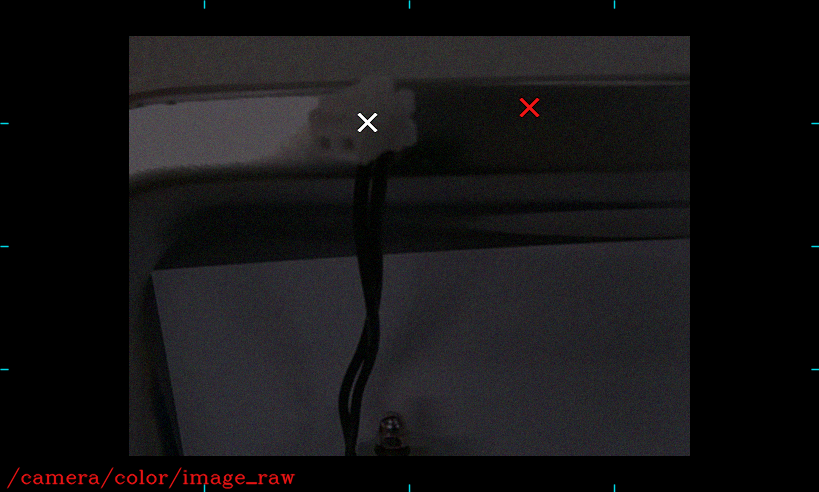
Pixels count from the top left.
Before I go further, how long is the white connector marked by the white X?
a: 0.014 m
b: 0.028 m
a
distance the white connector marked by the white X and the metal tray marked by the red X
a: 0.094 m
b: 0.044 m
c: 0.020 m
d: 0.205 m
c
